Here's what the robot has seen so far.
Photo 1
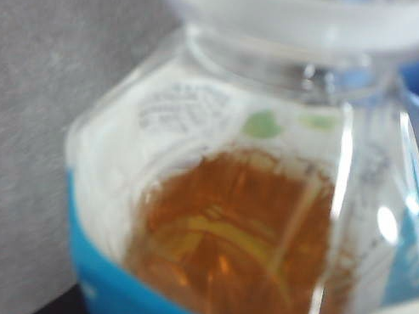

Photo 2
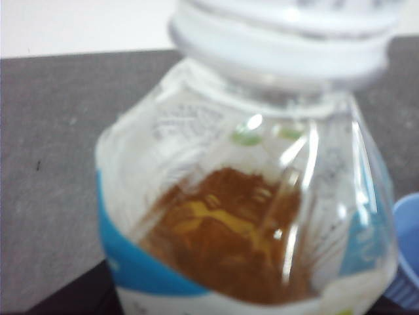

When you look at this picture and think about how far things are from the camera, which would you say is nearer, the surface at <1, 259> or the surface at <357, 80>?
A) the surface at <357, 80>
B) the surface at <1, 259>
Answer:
B) the surface at <1, 259>
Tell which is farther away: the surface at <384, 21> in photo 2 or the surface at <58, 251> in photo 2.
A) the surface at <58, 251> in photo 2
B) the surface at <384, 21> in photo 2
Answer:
B) the surface at <384, 21> in photo 2
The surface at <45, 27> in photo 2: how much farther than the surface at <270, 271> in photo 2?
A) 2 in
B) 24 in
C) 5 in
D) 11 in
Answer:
D) 11 in
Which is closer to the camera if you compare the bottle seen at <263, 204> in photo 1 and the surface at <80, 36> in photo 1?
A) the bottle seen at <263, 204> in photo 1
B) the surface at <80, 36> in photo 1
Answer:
A) the bottle seen at <263, 204> in photo 1
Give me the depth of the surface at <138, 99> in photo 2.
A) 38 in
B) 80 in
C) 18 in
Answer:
C) 18 in
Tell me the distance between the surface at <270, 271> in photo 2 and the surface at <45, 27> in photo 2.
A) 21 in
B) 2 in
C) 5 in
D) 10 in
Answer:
A) 21 in
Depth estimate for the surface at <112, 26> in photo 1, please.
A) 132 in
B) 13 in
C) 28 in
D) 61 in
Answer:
B) 13 in
